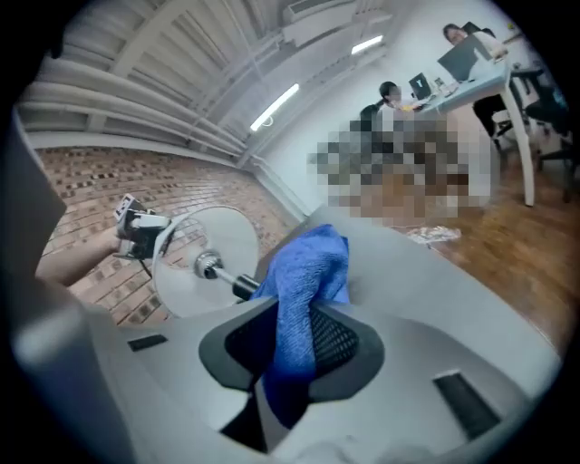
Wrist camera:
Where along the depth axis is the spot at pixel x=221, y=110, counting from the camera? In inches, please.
The spot at pixel x=221, y=110 sits about 65.0 inches away.
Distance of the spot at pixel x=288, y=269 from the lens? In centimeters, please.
Its depth is about 9.8 centimeters.
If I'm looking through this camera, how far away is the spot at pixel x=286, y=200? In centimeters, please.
It's about 386.4 centimeters away.
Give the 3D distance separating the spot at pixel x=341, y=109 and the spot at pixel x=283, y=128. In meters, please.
Just about 1.762 meters.
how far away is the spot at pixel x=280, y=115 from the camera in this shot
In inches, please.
It's roughly 104.2 inches from the lens.
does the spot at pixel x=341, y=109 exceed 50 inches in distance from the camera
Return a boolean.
true
